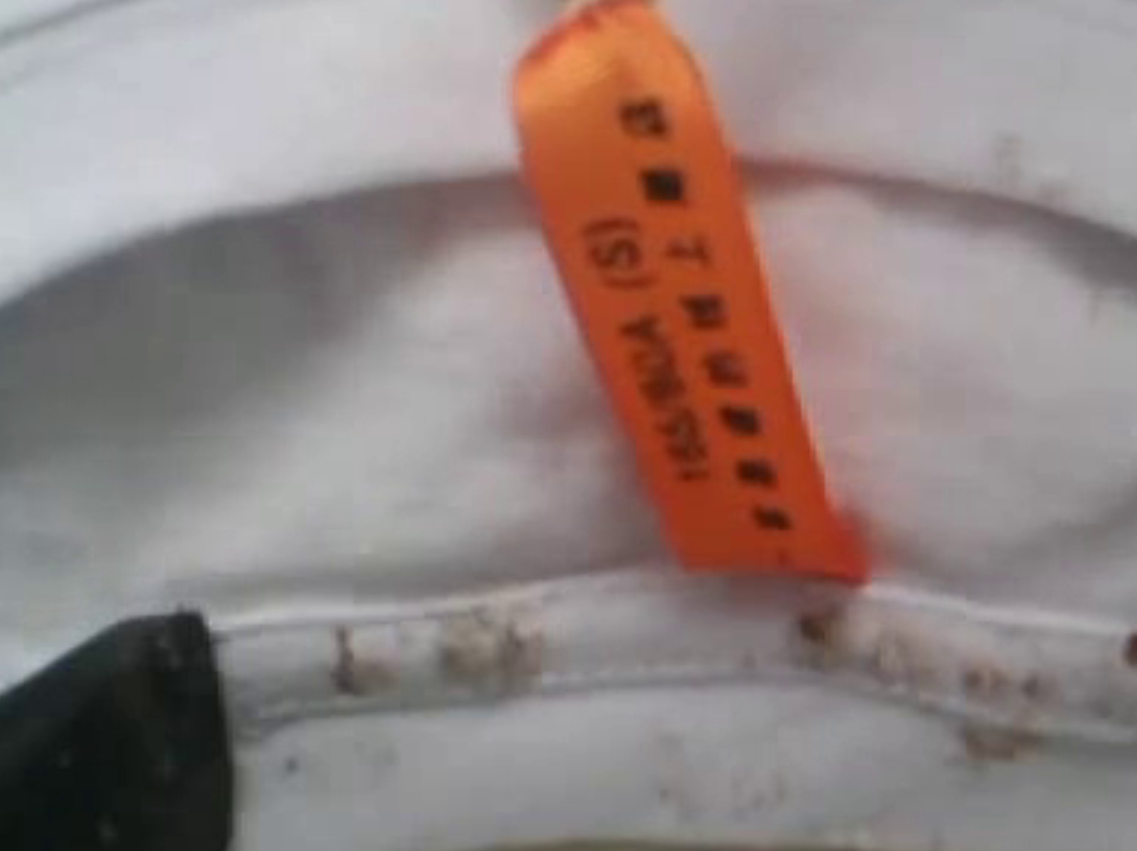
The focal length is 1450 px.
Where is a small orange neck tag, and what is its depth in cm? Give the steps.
Position in the image: (631, 169)
Endpoints: (588, 338), (761, 278)
Size in the image = √((761 - 588)² + (338 - 278)²) = 183 px
Actual size ≈ 1.3 cm
Distance from the camera = focal length · actual size / size in the image = 1450 · 1.3 / 183 = 10.3 cm
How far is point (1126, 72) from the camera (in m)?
0.106
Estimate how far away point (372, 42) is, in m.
0.104
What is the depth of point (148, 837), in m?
0.106
